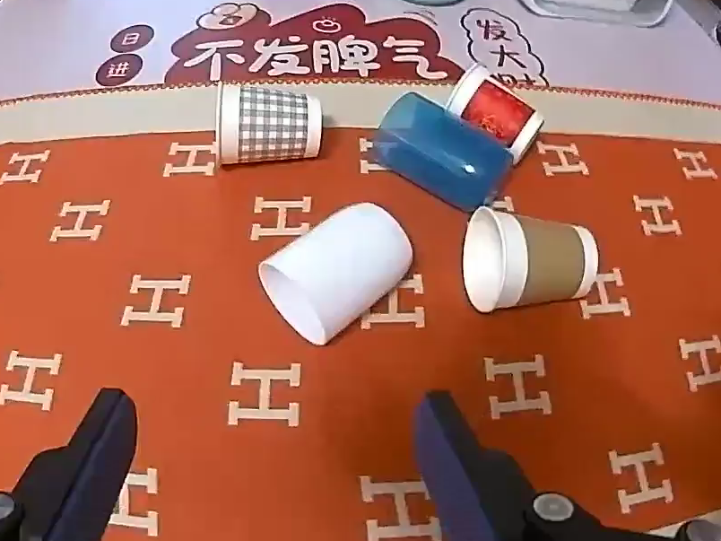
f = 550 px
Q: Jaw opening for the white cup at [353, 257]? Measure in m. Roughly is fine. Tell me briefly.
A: Around 0.07 m across.
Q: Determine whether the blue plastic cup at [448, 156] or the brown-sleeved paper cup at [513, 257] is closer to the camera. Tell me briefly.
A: The brown-sleeved paper cup is closer.
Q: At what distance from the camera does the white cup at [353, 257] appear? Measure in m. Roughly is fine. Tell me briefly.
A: Close to 0.37 m.
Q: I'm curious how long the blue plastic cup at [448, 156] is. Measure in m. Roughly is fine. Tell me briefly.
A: Probably 0.11 m.
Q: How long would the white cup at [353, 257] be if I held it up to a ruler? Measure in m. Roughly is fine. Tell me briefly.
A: Roughly 0.10 m.
